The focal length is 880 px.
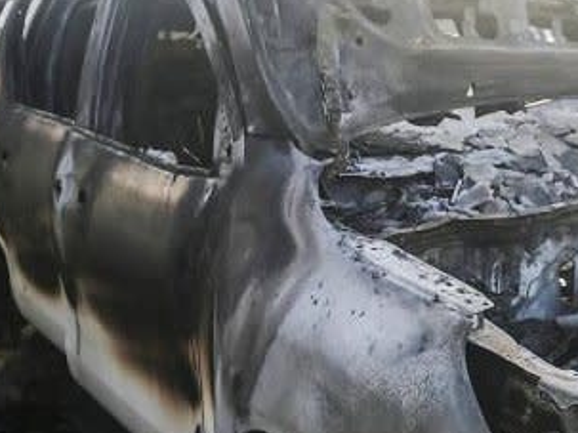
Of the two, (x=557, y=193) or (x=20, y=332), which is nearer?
(x=557, y=193)

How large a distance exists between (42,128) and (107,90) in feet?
1.83

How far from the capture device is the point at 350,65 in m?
2.40

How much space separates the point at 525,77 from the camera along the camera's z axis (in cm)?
265

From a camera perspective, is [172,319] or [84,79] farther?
[84,79]

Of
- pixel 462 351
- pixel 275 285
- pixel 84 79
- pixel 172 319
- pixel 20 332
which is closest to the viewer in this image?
pixel 462 351

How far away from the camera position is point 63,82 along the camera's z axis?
11.9ft

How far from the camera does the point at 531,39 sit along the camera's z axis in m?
2.73

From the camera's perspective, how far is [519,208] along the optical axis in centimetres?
231

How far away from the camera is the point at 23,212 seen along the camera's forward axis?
3.73m

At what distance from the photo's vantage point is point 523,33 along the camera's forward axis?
272 cm

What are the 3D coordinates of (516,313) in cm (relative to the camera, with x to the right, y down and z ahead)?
(59, 26, 226)

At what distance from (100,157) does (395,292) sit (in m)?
1.56

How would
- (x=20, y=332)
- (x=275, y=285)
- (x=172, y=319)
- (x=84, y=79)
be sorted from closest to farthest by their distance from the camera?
(x=275, y=285), (x=172, y=319), (x=84, y=79), (x=20, y=332)

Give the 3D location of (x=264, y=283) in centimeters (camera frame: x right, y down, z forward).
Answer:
(-4, 16, 214)

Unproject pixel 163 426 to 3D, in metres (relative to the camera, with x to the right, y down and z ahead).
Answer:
(-0.34, 0.61, 2.76)

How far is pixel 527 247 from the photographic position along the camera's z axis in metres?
2.30

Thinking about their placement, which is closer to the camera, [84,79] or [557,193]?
[557,193]

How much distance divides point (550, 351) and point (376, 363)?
63 centimetres

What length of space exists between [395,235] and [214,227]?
53cm

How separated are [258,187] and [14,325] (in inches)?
108

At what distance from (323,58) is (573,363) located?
1.02 m

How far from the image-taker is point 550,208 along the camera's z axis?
7.42 feet
